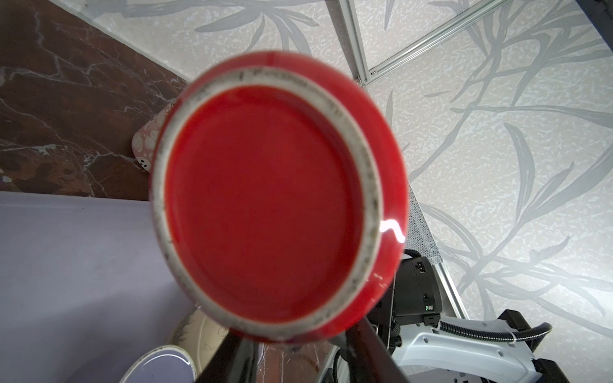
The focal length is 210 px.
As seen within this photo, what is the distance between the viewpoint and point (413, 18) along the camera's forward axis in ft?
2.05

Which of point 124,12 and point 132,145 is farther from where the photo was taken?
point 124,12

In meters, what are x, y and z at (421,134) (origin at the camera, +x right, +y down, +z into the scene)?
(0.385, -0.173, 0.715)

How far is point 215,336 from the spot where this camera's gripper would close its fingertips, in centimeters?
20.9

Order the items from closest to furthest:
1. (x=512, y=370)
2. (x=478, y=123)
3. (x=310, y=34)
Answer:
(x=512, y=370) < (x=310, y=34) < (x=478, y=123)

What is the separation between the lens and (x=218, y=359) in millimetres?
63

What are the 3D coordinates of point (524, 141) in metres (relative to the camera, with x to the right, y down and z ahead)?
(0.626, -0.132, 0.614)

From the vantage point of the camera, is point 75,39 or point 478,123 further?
point 478,123

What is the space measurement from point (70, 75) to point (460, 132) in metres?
0.89

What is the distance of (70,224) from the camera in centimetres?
23.3

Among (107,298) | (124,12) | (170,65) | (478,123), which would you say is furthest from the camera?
(478,123)

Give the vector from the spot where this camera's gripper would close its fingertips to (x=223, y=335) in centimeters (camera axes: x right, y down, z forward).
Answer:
(-9.4, 10.5, 15.3)

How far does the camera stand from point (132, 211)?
0.29 metres

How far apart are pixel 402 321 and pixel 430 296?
0.05m

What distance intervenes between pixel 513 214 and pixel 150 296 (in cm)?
86.7

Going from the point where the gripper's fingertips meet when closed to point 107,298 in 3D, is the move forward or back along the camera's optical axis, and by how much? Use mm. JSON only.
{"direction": "forward", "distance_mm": 144}

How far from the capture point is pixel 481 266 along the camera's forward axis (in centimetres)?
63.6

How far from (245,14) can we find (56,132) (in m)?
0.39

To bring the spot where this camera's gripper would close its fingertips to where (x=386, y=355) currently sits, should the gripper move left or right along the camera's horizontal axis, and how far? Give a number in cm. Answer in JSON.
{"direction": "right", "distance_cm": 2.5}

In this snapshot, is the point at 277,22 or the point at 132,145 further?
the point at 277,22

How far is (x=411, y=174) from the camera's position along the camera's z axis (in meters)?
0.72

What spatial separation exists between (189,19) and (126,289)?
18.04 inches

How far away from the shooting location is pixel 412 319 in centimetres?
24.5

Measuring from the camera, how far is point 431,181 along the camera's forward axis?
697mm

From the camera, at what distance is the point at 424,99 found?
716mm

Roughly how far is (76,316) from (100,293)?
25 millimetres

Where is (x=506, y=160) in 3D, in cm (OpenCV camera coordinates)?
(58.6, -8.3, 62.7)
